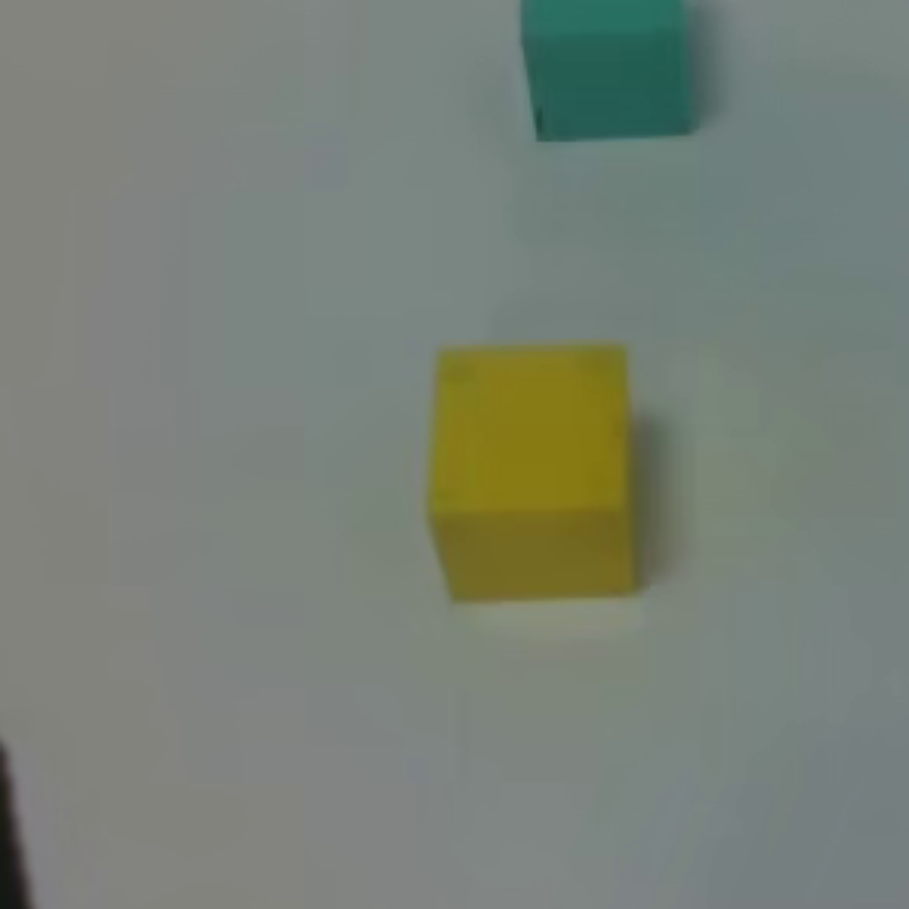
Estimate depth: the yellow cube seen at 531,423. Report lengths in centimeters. 36.9
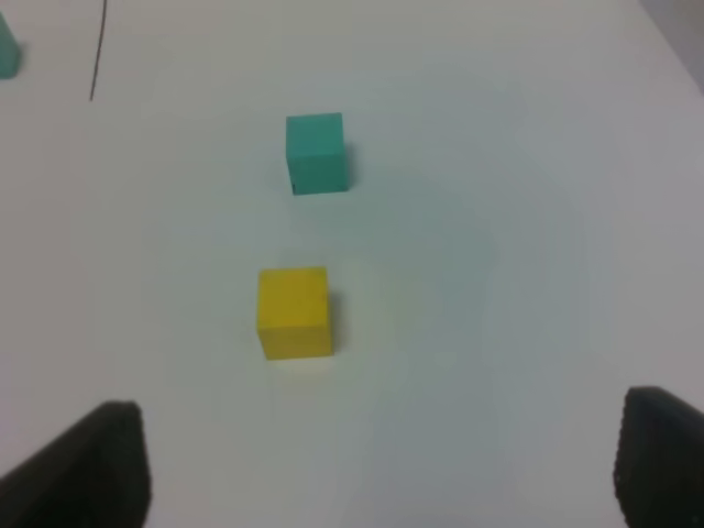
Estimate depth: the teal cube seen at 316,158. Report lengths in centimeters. 43.5
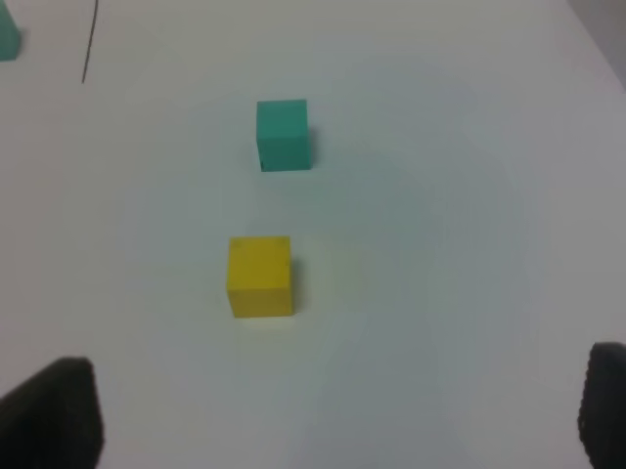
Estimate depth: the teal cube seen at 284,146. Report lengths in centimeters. 44.0
